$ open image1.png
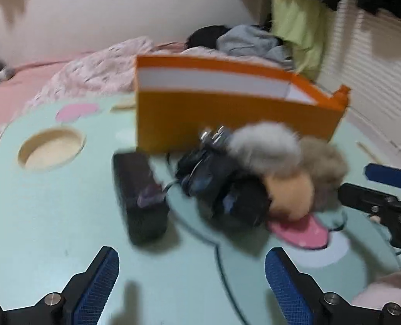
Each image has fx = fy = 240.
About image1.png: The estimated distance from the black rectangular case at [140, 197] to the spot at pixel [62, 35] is 1.457 m.
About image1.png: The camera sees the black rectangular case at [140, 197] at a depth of 0.132 m.
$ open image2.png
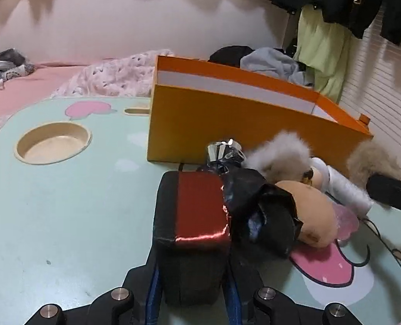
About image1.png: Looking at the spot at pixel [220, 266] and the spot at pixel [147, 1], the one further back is the spot at pixel [147, 1].
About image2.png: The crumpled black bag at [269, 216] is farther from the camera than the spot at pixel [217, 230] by 0.042 m.
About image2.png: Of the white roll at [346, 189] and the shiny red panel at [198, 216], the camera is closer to the shiny red panel.
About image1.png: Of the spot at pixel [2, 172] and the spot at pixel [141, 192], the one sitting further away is the spot at pixel [2, 172].
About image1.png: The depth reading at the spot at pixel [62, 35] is 1.080 m.
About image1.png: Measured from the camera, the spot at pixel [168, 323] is 0.111 m away.
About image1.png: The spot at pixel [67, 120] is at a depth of 0.264 m.
